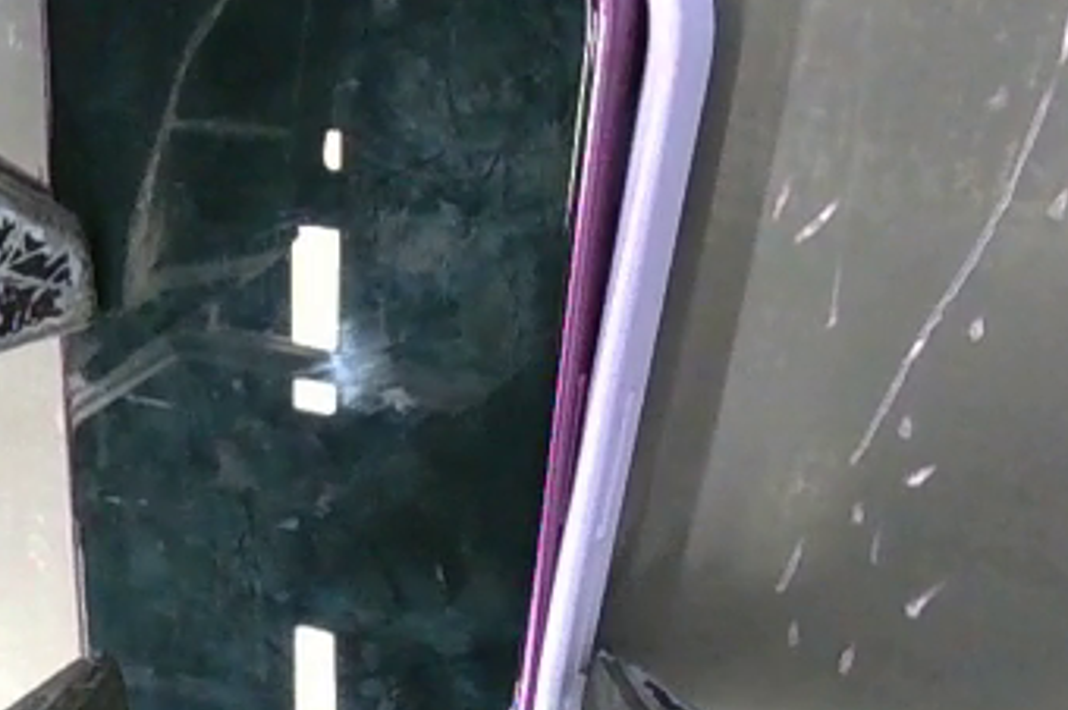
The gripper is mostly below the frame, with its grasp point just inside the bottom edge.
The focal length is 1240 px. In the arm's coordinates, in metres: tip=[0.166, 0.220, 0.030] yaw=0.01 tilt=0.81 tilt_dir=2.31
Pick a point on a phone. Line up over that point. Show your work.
Phone: at (340, 83)
Where the gripper would land: (387, 664)
Offset right in the picture ~ -0.003 m
Offset up in the picture ~ 0.069 m
Picture right, in the arm's axes = (cos(yaw), sin(yaw)) = (cos(0.01), sin(0.01)) = (1.000, 0.010)
Picture up, in the arm's axes = (-sin(yaw), cos(yaw)) = (-0.010, 1.000)
Move = offset right * picture right + offset up * picture up = -0.003 * (1.000, 0.010) + 0.069 * (-0.010, 1.000) = (-0.004, 0.069) m
New position = tip + move = (0.166, 0.220) + (-0.004, 0.069) = (0.162, 0.289) m
Length of the move = sqrt((-0.004)**2 + 0.069**2) = 0.069 m
Lined up before the move (within 0.02 m)? 0.069 >= 0.02, so no
